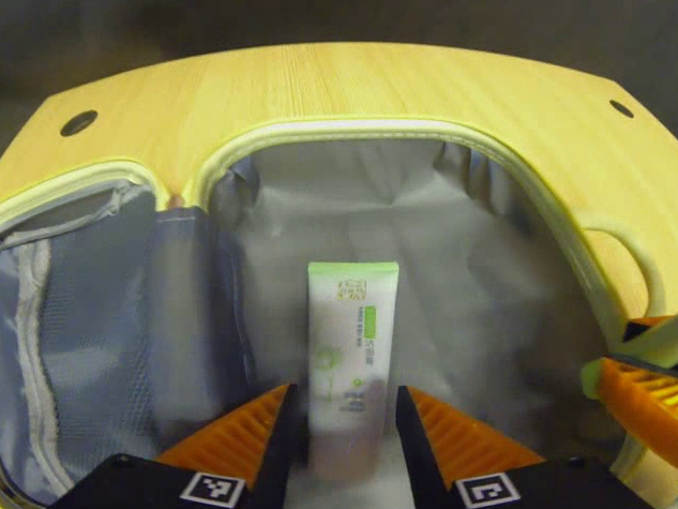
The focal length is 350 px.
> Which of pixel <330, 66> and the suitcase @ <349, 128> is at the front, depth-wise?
The suitcase @ <349, 128> is nearer.
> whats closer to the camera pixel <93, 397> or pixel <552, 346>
Looks like pixel <93, 397>.
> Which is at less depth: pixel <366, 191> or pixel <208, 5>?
Pixel <366, 191> is closer.
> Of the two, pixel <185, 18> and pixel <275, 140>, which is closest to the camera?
Pixel <275, 140>.
